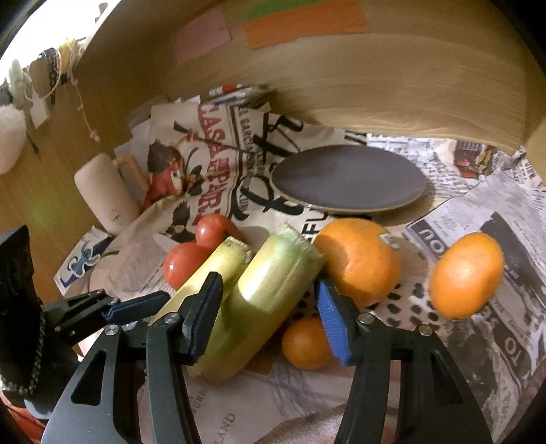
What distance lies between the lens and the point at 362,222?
0.138 meters

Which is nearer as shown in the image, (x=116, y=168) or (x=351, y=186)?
(x=351, y=186)

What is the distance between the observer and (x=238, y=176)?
331mm

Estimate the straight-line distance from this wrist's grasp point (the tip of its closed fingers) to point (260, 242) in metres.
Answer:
0.085

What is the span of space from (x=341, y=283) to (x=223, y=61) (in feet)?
1.383

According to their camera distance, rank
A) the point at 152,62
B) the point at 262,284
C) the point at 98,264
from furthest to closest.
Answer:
1. the point at 152,62
2. the point at 98,264
3. the point at 262,284

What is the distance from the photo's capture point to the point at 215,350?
99 mm

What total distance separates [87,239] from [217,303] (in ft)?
1.191

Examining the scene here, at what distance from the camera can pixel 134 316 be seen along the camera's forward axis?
5.09 inches

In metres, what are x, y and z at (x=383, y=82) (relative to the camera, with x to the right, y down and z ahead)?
(0.181, -0.225, 0.235)

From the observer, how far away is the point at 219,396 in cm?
10.5

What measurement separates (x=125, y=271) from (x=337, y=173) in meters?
0.301

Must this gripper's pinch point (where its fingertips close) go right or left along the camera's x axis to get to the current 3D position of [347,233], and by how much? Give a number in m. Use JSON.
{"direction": "right", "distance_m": 0.050}

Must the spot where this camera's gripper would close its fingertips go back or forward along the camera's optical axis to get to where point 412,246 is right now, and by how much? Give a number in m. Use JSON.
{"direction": "forward", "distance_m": 0.026}

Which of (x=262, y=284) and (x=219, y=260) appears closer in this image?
(x=262, y=284)

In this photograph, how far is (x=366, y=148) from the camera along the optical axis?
290 mm

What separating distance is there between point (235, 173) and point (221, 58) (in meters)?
0.243

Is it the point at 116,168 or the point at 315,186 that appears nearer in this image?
the point at 315,186

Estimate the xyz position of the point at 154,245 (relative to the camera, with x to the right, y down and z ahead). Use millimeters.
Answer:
(-142, 24, 239)

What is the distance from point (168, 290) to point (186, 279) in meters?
0.055

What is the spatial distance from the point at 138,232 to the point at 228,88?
299 millimetres

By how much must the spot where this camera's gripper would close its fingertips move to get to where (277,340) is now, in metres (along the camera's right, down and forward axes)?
(0.006, 0.043, 0.003)

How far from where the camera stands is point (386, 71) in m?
0.219

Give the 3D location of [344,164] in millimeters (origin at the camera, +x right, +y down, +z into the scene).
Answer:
(112, -90, 281)

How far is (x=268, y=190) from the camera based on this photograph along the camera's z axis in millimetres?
274

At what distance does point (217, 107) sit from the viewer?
26.5 centimetres

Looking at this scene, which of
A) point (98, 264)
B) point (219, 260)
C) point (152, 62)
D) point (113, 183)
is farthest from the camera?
point (152, 62)
